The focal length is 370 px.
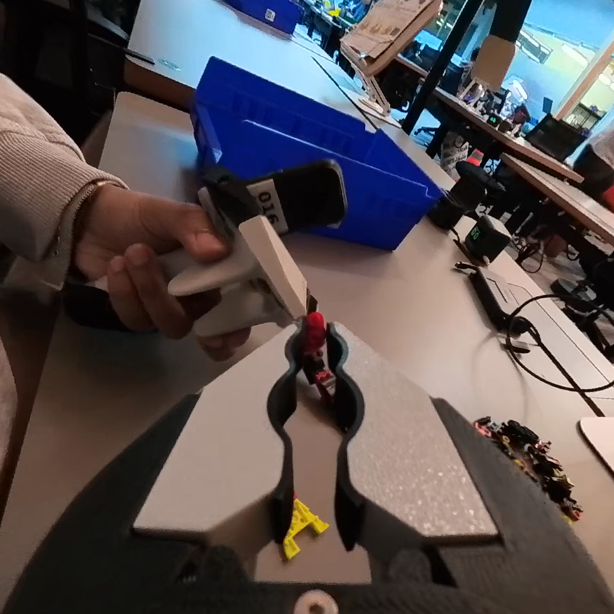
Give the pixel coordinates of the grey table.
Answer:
(412, 297)

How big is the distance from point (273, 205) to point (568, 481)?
1.171ft

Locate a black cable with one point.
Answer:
(546, 346)

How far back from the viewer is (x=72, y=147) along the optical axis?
0.28 metres

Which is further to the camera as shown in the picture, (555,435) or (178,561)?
(555,435)

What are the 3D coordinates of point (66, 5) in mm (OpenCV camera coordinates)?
(-417, -514, 741)

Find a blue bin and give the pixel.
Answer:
(306, 163)

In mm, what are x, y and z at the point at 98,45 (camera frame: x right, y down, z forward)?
(-401, -493, 809)

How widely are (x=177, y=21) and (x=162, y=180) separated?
0.75m

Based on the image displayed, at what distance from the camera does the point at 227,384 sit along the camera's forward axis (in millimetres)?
97

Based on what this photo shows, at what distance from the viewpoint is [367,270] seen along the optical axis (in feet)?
1.61

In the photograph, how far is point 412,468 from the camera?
0.232 ft

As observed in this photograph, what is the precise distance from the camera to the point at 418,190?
0.49 metres

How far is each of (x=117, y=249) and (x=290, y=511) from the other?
8.75 inches

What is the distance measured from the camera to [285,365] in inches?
4.12

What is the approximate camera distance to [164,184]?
45.1cm

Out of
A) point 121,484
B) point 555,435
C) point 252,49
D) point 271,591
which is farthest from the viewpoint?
point 252,49

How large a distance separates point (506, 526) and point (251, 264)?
0.15 metres

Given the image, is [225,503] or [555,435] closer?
[225,503]

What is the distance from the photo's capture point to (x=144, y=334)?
275 millimetres
